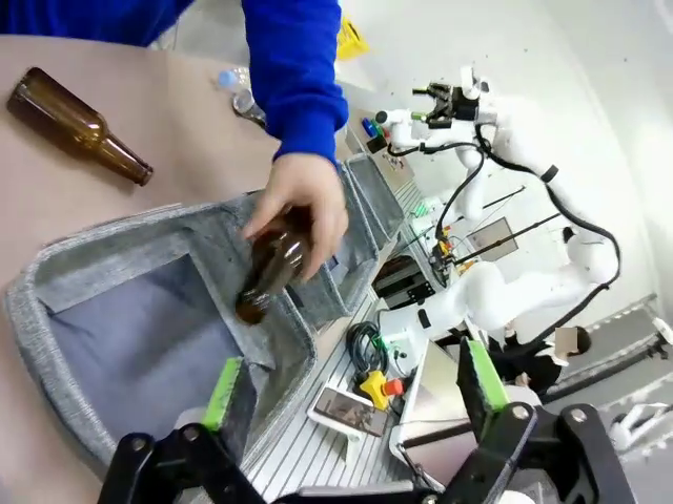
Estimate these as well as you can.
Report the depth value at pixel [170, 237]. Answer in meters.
Looks like 0.410 meters.

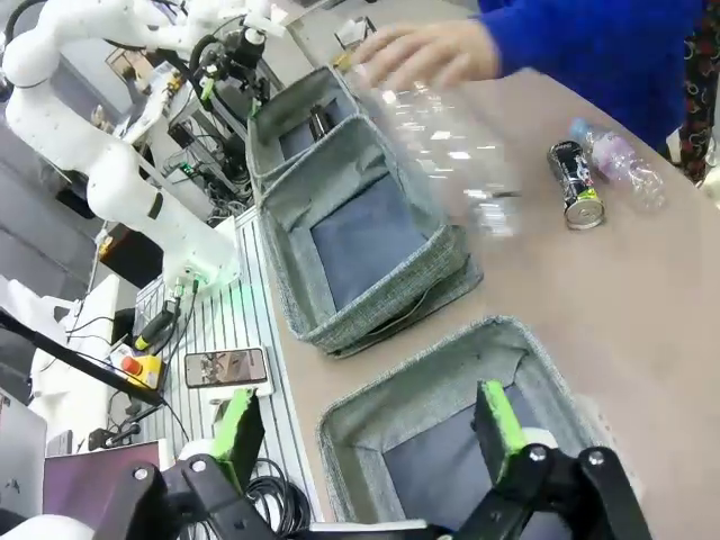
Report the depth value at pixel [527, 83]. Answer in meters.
Looks like 0.610 meters.

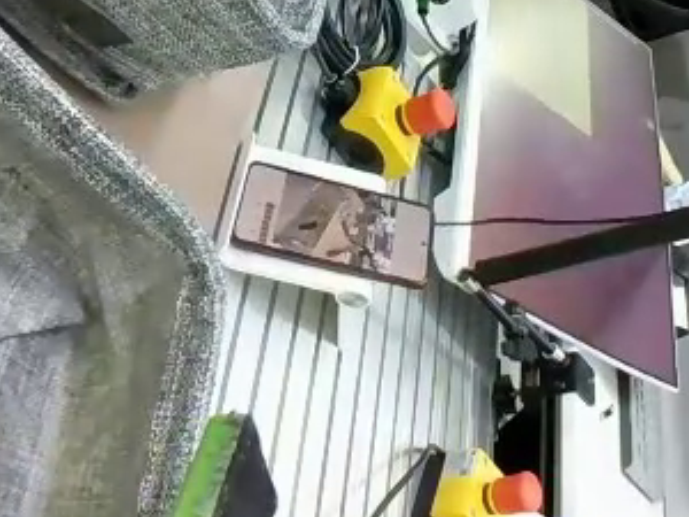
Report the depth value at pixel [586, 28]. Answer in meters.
Looks like 1.173 meters.

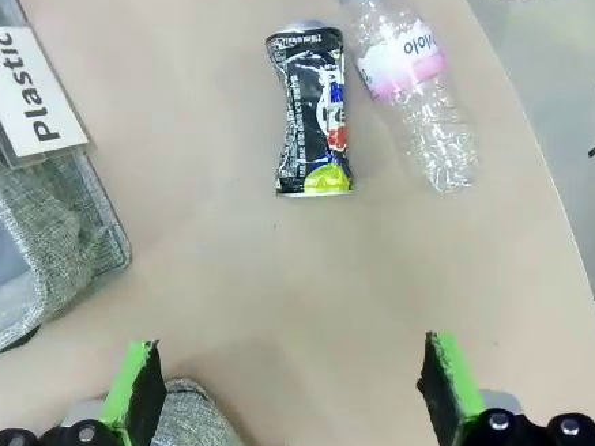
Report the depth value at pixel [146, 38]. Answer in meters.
Looks like 0.332 meters.

